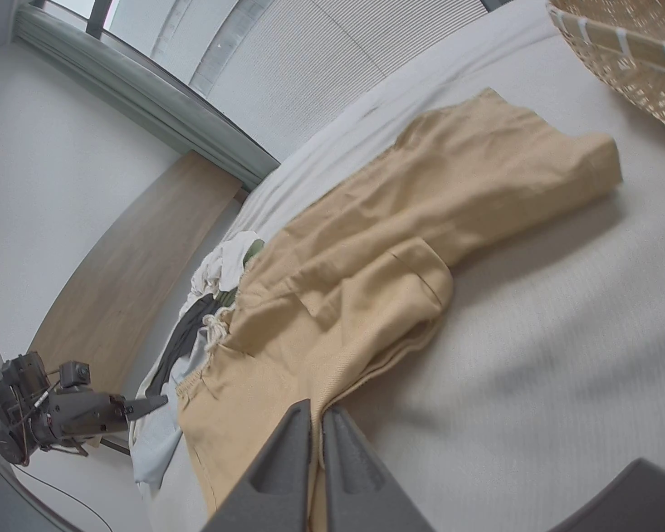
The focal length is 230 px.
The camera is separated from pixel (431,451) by 0.09 m.
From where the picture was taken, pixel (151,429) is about 0.32 m away.
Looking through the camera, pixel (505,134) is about 0.16 m away.
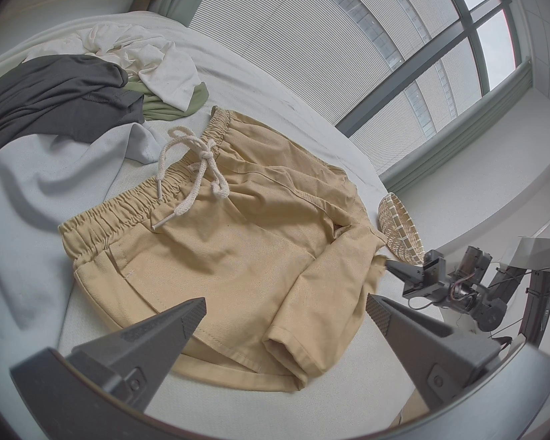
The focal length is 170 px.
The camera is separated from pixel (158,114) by 0.19 m.
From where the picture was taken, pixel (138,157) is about 0.15 m away.
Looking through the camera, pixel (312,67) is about 0.90 m away.
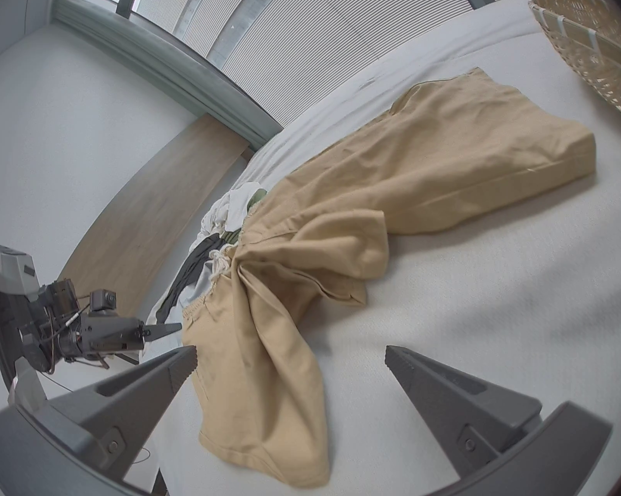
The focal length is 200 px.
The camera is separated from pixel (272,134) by 1.20 m.
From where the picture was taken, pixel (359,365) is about 0.12 m away.
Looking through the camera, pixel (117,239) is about 0.67 m away.
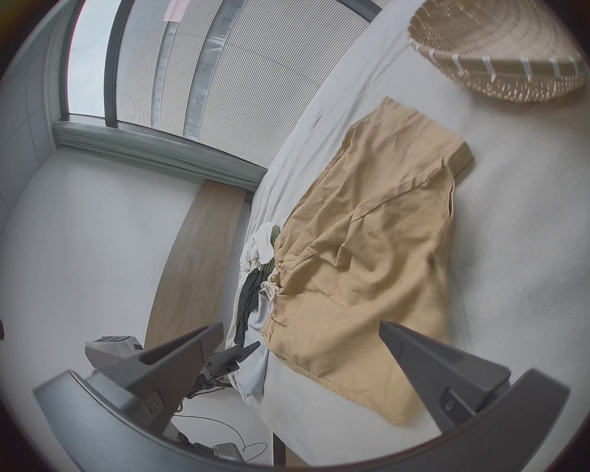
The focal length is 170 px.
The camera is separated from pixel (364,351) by 0.17 m.
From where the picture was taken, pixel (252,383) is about 0.37 m away.
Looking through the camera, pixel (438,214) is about 0.13 m away.
